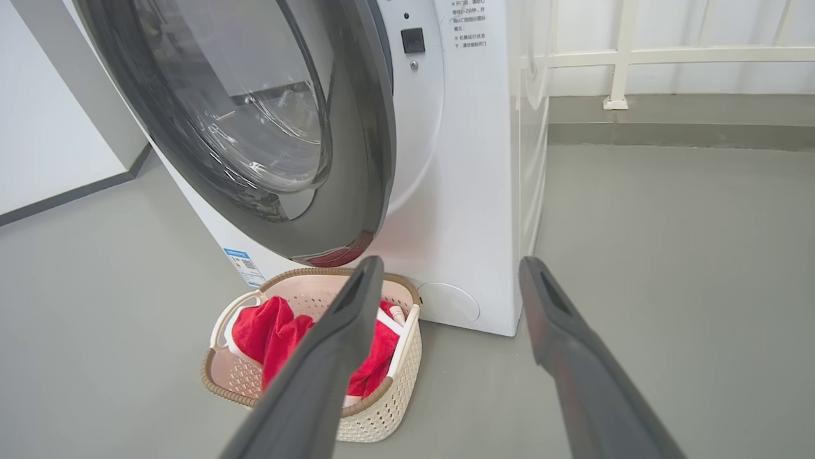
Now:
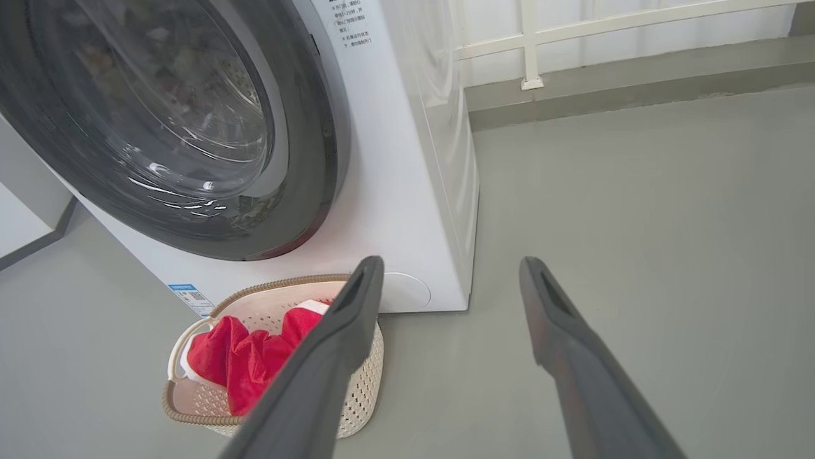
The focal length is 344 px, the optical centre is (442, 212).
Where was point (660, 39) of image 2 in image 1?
[766, 78]
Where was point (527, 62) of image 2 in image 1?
[615, 81]
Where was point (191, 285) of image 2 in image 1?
[245, 254]
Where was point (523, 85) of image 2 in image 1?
[605, 104]
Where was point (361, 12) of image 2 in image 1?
[482, 12]
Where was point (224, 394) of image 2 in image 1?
[260, 373]
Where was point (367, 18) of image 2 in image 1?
[487, 19]
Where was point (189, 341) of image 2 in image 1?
[236, 312]
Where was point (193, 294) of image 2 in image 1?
[245, 262]
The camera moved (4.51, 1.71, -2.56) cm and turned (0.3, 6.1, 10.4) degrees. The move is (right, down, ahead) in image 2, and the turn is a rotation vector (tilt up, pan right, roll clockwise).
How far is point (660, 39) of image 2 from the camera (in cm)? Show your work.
Match in image 1: (766, 78)
Lens distortion: too large to triangulate
Estimated depth ≈ 100.5 cm
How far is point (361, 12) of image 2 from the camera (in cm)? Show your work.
Match in image 1: (482, 12)
Lens distortion: small
Without the rotation = (482, 12) rotated by (-0.3, -6.1, -10.4) degrees = (409, 14)
Disparity in x = 409 − 361 = 48 px
Pixels from centre = 409 − 442 = -33 px
Depth = (focal length × move right − pixels from centre × move ahead) ÷ disparity = (344 × 4.51 − (-33) × (-2.56)) ÷ 48 = (1551.44 − 84.48) ÷ 48 = 1466.96 ÷ 48 = 30.6 cm
